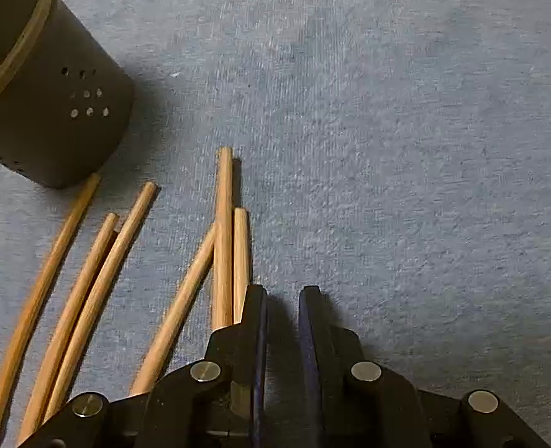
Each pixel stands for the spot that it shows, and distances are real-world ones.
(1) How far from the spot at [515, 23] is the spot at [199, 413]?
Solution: It comes to 20.1 centimetres.
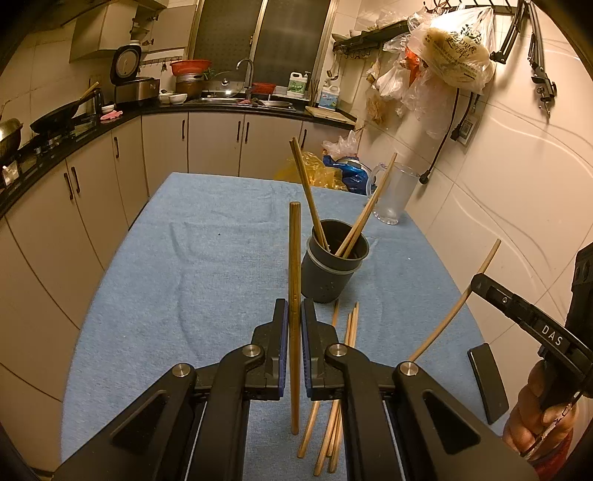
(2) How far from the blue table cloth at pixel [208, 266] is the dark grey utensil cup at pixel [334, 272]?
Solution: It comes to 19.6 centimetres.
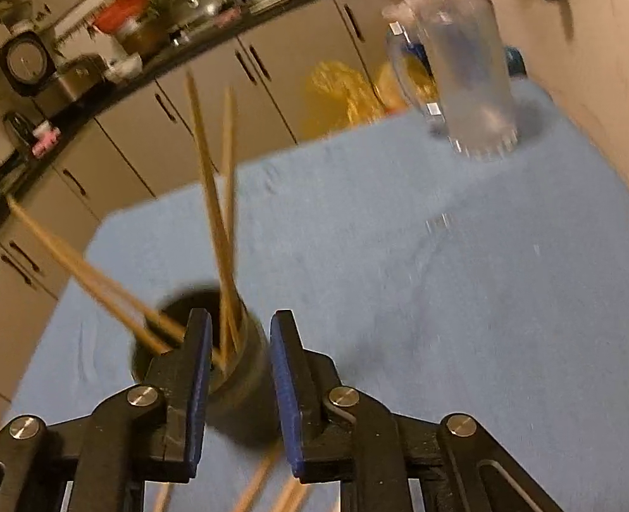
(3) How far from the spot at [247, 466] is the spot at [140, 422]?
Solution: It comes to 21.2 centimetres.
